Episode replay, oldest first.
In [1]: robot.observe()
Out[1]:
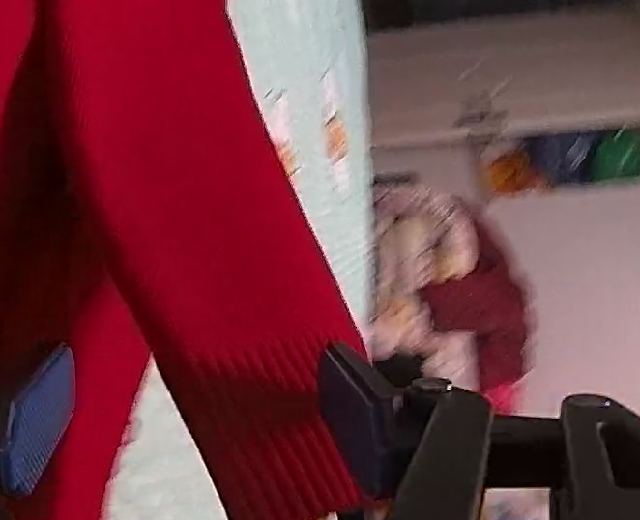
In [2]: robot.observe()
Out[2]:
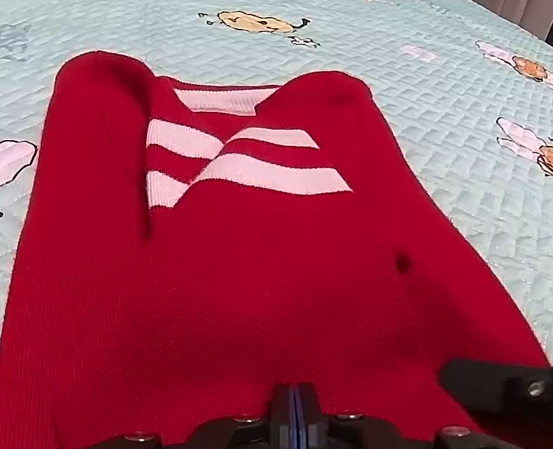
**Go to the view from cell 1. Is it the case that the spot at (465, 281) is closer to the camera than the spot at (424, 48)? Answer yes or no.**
yes

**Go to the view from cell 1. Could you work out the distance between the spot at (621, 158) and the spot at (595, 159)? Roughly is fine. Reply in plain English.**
A straight line from the spot at (621, 158) to the spot at (595, 159) would be 0.1 meters long.

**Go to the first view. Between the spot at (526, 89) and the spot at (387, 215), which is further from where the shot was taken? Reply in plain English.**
In terms of distance to the camera, between the spot at (387, 215) and the spot at (526, 89) the larger belongs to the spot at (526, 89).

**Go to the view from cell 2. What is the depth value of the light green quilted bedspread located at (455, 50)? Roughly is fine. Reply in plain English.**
The light green quilted bedspread located at (455, 50) appears at a camera distance of 0.6 meters.

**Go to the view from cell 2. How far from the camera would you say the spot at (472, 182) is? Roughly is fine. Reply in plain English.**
The estimated depth of the spot at (472, 182) from the camera is 0.3 meters.

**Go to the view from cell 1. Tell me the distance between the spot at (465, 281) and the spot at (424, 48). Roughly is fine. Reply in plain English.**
distance from the spot at (465, 281) to the spot at (424, 48) is roughly 1.9 meters

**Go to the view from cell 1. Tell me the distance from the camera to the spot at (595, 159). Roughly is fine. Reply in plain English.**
Looking through the camera, the spot at (595, 159) is about 2.9 meters away.

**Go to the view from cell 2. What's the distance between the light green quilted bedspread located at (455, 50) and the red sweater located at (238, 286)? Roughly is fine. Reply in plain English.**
The 3D distance between the light green quilted bedspread located at (455, 50) and the red sweater located at (238, 286) comes to 0.6 meters.

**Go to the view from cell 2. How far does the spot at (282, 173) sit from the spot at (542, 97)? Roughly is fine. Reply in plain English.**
The spot at (542, 97) and the spot at (282, 173) are 0.5 meters apart.

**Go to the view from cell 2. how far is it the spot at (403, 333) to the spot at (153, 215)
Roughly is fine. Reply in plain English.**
The direct distance between the spot at (403, 333) and the spot at (153, 215) works out to 0.1 meters.

